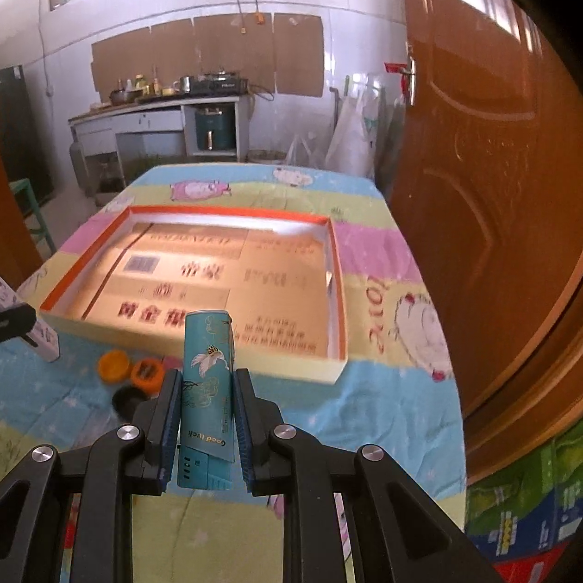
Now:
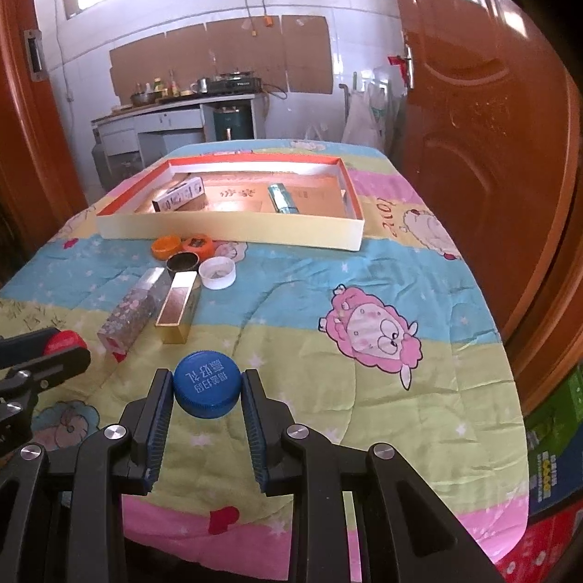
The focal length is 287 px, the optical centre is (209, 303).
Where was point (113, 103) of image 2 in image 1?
[93, 100]
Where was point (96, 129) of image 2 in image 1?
[73, 128]
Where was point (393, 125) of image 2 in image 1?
[384, 135]
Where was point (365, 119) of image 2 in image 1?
[356, 130]
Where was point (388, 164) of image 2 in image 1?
[384, 207]
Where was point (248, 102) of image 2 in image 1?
[232, 105]
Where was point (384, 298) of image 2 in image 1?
hidden
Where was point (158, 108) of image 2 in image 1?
[137, 108]
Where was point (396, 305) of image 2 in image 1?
hidden
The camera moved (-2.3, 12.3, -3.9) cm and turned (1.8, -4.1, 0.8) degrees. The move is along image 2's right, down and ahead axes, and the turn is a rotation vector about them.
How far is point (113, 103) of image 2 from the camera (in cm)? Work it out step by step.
Match in image 1: (93, 100)
Lens distortion: too large to triangulate
Estimated depth: about 200.7 cm
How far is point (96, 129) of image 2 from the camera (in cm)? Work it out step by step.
Match in image 1: (73, 128)
Lens distortion: too large to triangulate
Estimated depth: about 182.5 cm
